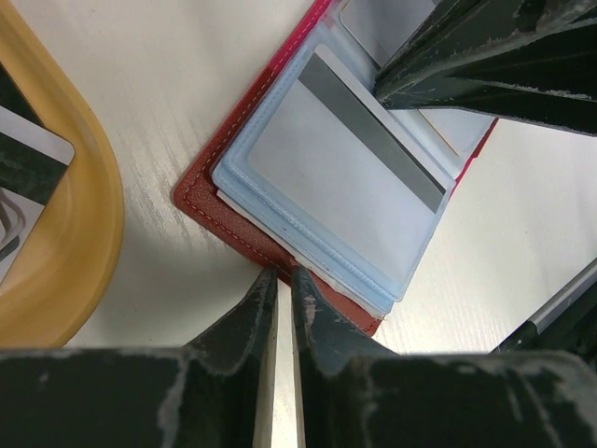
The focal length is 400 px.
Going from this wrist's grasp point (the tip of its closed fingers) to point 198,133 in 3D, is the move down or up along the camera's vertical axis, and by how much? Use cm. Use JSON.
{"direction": "up", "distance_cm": 4.9}

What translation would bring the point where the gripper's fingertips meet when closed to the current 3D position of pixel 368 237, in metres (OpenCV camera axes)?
(0.033, -0.014, 0.011)

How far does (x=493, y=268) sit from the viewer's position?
0.22 meters

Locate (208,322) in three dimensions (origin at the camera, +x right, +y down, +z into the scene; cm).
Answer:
(-3.2, 3.5, 14.2)

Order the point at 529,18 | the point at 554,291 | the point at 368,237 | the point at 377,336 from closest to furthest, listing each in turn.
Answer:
the point at 529,18
the point at 368,237
the point at 377,336
the point at 554,291

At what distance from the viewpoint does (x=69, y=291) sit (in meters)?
0.11

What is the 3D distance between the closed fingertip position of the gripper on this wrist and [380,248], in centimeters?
4.2

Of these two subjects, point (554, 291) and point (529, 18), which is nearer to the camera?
point (529, 18)

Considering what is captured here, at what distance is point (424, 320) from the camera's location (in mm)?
197

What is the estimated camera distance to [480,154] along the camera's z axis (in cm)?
20.3

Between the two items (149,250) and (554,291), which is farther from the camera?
(554,291)

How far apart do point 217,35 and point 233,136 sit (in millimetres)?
34

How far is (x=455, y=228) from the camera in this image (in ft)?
0.66

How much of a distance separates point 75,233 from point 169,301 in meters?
0.04

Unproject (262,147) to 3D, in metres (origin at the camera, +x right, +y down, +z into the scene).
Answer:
(-0.012, -0.026, 0.136)

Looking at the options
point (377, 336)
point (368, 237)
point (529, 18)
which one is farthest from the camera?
point (377, 336)

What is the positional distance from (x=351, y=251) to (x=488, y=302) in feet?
0.36

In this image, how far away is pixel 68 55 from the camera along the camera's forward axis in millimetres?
113

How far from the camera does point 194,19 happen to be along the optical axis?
5.07 inches

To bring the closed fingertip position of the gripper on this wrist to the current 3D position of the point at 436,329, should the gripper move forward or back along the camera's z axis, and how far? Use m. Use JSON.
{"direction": "forward", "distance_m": 0.052}

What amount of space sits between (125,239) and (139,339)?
0.03m

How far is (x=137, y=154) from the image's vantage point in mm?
125

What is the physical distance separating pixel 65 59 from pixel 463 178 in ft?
0.56

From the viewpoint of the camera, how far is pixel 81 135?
109mm

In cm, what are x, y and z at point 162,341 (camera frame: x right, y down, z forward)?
(-4.6, 4.0, 13.5)

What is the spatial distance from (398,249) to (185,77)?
4.10 inches

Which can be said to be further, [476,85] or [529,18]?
[476,85]
